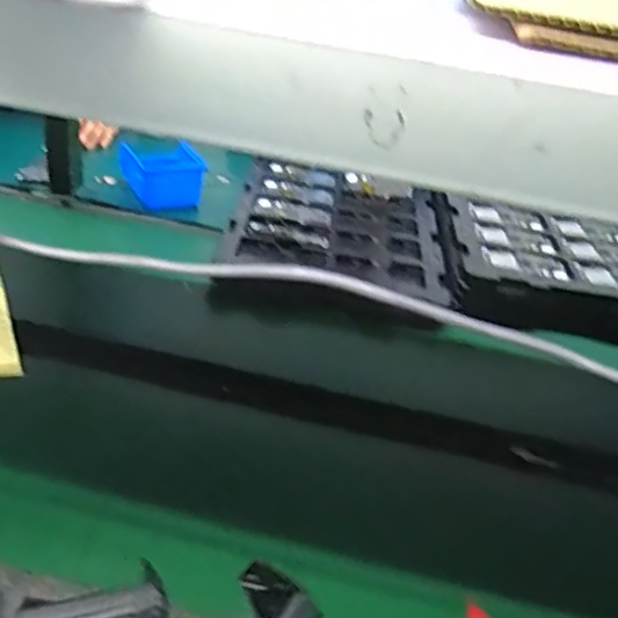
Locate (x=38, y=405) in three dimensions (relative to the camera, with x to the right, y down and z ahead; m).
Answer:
(-0.320, 0.114, 0.795)

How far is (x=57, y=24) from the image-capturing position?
0.244m

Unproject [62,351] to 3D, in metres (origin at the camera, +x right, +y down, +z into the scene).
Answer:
(-0.295, 0.051, 0.801)

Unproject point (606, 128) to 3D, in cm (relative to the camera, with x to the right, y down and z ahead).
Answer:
(10.9, -6.6, 25.1)

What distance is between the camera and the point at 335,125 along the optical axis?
0.265 m

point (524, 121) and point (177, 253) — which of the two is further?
point (177, 253)

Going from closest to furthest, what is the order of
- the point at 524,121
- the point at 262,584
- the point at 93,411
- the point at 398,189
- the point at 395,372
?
the point at 524,121 → the point at 262,584 → the point at 93,411 → the point at 395,372 → the point at 398,189

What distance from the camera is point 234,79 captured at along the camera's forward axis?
0.259 m

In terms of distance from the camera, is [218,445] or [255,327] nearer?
[218,445]

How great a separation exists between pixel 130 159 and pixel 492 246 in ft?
1.933

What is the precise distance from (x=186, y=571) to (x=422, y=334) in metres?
0.446

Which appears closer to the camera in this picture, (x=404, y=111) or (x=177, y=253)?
(x=404, y=111)

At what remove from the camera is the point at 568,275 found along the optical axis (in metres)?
0.985

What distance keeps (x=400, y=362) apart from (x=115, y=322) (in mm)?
392

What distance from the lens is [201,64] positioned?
0.838 feet

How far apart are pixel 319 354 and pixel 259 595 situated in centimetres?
65.1

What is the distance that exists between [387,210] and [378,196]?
5.0 centimetres

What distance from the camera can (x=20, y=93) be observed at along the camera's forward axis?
0.272 m

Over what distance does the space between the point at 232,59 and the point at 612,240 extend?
39.54 inches

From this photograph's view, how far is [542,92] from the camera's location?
24.3 cm

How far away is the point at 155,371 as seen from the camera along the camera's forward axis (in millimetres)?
828

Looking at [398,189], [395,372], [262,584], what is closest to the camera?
[262,584]

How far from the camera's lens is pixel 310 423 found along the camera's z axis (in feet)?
2.672
